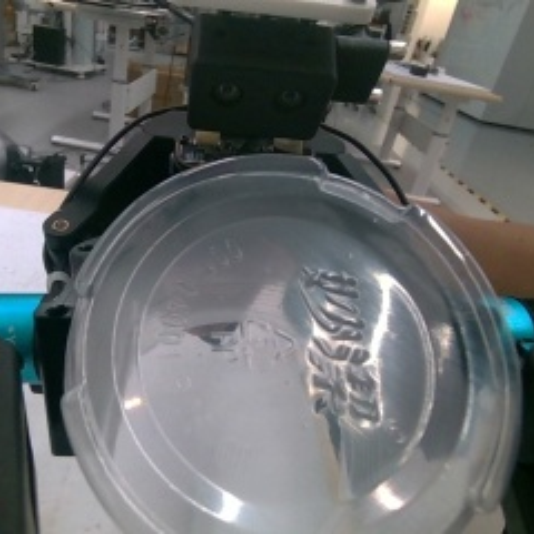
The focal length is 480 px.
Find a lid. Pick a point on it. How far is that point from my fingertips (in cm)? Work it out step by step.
Where the fingertips would meet: pixel (241, 298), depth ≈ 11.4 cm
Lid: pixel (292, 397), depth ≈ 7.2 cm
Ahead = object depth − fingertip depth = 7.2 − 11.4 = -4.2 cm
Right of the fingertips ≈ 0.4 cm
Down from the fingertips ≈ 1.2 cm
Straight-line distance = √(ahead² + right² + down²) = √((-4.2)² + 0.4² + 1.2²) = 4.4 cm
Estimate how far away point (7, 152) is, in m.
1.96
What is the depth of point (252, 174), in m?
0.08
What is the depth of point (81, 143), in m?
2.82
